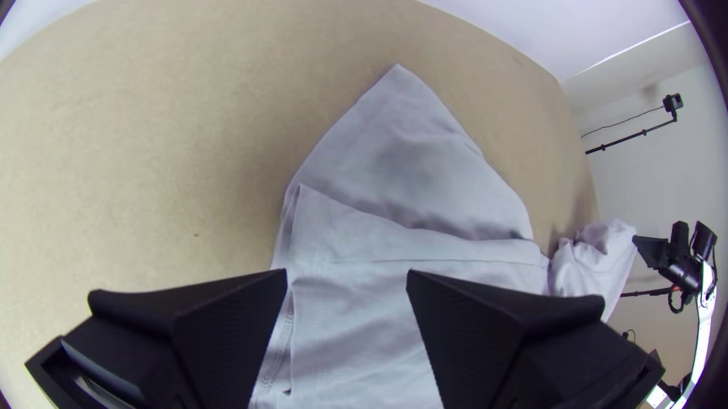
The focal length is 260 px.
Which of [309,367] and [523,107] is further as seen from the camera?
[523,107]

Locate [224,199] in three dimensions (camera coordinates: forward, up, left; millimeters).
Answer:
(137, 5, 70)

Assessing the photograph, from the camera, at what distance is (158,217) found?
0.390ft

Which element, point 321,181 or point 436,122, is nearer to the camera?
point 321,181

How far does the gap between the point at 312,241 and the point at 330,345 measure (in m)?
0.065

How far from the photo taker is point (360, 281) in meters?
0.157

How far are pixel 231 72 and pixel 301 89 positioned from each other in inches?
2.03

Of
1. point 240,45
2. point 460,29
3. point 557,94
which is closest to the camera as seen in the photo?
point 240,45

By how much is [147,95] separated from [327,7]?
174mm

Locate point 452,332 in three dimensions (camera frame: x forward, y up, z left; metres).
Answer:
(0.071, -0.039, -0.033)

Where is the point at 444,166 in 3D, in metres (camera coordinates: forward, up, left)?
(0.199, 0.033, -0.077)

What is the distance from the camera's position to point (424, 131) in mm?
199

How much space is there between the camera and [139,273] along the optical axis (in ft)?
0.358

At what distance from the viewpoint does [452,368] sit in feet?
0.225

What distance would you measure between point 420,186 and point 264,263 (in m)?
0.120

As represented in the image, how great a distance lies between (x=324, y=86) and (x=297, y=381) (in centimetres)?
20.0

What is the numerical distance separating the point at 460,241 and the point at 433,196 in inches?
1.55

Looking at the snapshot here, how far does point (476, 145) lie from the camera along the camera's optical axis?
9.29 inches

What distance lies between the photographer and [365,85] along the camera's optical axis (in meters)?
0.191

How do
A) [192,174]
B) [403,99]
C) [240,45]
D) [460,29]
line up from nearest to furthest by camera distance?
1. [192,174]
2. [240,45]
3. [403,99]
4. [460,29]

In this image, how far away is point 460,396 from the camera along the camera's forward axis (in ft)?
0.201

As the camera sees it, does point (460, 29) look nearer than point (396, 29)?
No

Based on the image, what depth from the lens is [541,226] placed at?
27.5 cm
